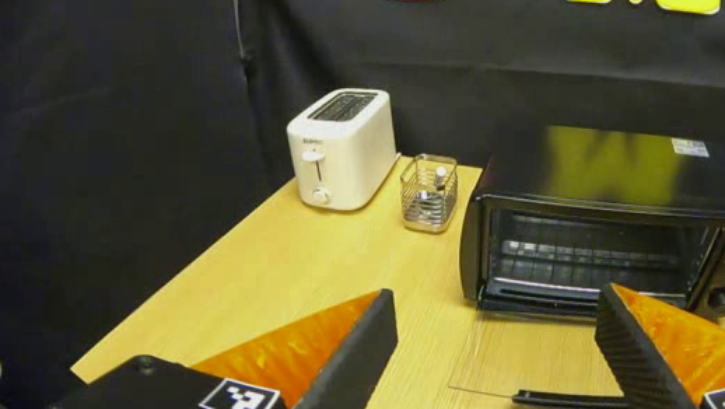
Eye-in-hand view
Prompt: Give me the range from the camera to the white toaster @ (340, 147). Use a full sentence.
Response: The white toaster @ (340, 147) lies at roughly 63.8 cm from the camera.

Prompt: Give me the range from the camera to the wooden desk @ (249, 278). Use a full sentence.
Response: The wooden desk @ (249, 278) lies at roughly 59.1 cm from the camera.

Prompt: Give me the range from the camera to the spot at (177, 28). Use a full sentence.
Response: The spot at (177, 28) lies at roughly 74.9 cm from the camera.

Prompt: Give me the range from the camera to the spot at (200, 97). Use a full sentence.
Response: The spot at (200, 97) lies at roughly 85.6 cm from the camera.

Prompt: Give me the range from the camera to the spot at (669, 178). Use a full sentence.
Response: The spot at (669, 178) lies at roughly 38.3 cm from the camera.

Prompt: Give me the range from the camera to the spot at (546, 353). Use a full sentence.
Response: The spot at (546, 353) lies at roughly 43.1 cm from the camera.

